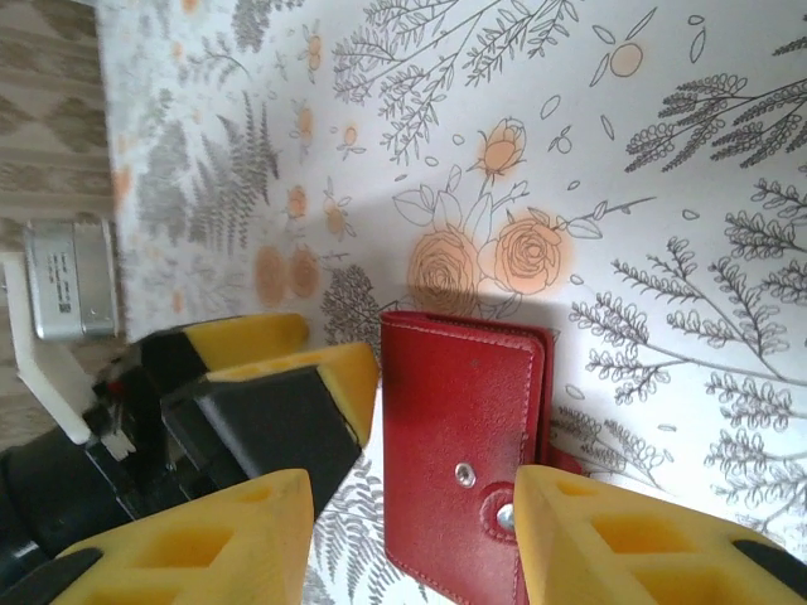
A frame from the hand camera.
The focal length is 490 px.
What is the depth value of the bare metal snap stud at 467,478?
(A) 250mm
(B) 81mm
(C) 172mm
(D) 118mm
C
Suppose you drive the end effector forward by 40mm. Would you still come up short of the table cover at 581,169?
(A) No
(B) Yes
B
To point the jaws dead-on at the table cover, how much should they move horizontally and vertically in the gripper frame?
(A) 54mm left, 44mm up
(B) 54mm right, 44mm down
(C) 54mm right, 44mm up
(D) 54mm left, 44mm down
C
Which side of the fingers is the red card holder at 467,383 on, and how far over?
(A) 20mm left
(B) 20mm right
B
To grab the bare metal snap stud at 467,478, do I steer left or right?
(A) right
(B) left
A
How much farther forward along the approach axis is the red card holder than the fingertips?
(A) 72mm
(B) 732mm
(C) 338mm
(D) 156mm
A
